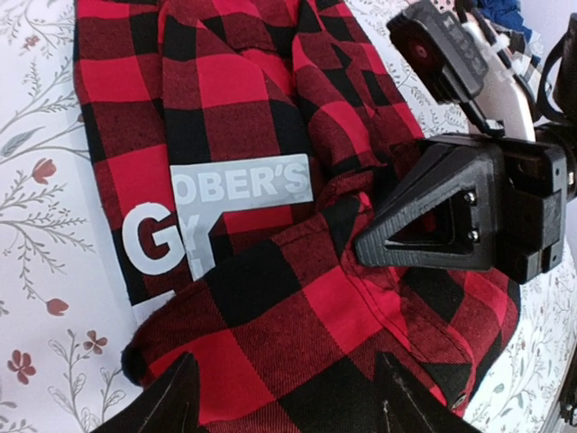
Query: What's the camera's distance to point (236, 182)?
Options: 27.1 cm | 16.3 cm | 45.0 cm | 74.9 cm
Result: 16.3 cm
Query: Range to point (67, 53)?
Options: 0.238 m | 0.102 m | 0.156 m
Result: 0.156 m
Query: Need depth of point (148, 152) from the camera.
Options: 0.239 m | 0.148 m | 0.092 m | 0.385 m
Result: 0.148 m
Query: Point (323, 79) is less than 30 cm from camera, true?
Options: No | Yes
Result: Yes
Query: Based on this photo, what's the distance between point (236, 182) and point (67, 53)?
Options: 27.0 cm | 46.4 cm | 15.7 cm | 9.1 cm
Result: 15.7 cm
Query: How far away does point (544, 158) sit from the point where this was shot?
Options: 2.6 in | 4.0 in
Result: 4.0 in
